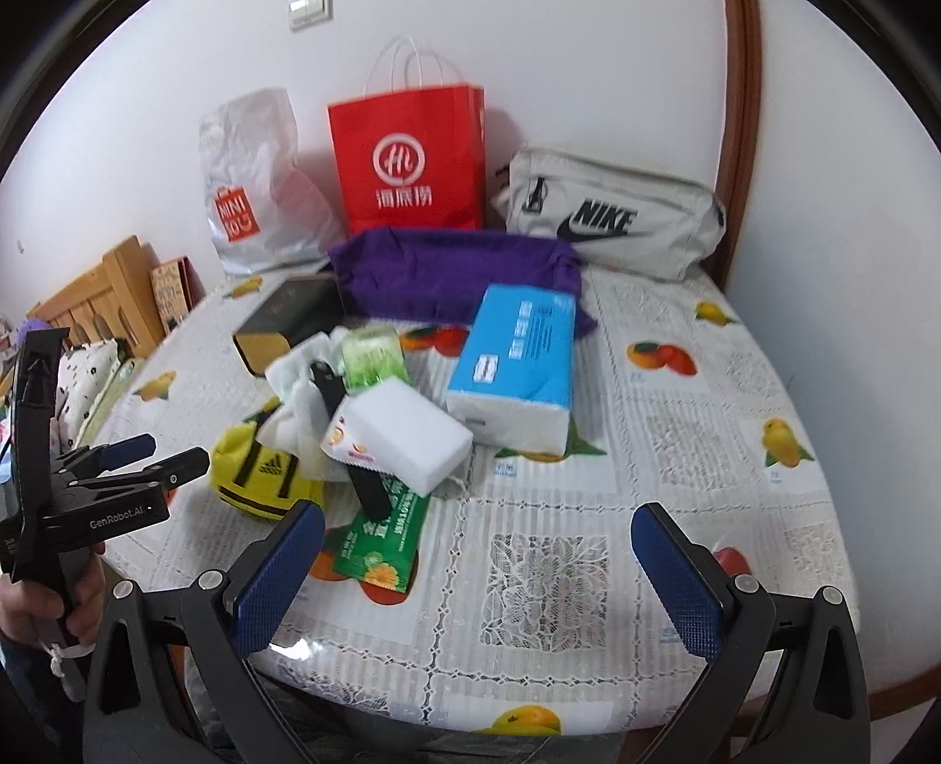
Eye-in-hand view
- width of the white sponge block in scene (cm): 5.5
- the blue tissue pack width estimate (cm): 8.4
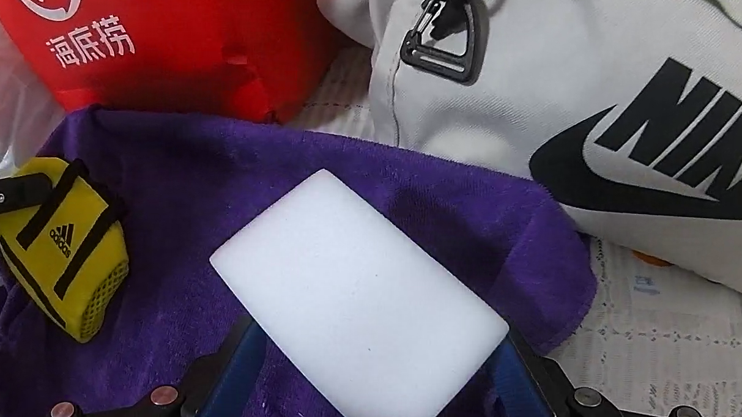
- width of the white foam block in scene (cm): 4.9
